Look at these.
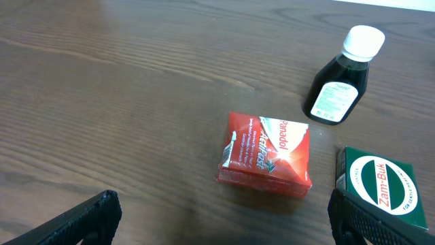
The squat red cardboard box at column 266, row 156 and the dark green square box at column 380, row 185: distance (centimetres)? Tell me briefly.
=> About 10.4 centimeters.
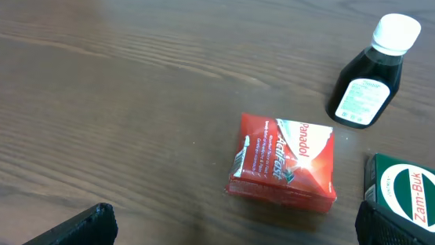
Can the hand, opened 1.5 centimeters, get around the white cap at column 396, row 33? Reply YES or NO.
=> NO
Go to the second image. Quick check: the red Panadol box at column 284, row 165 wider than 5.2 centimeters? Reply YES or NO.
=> YES
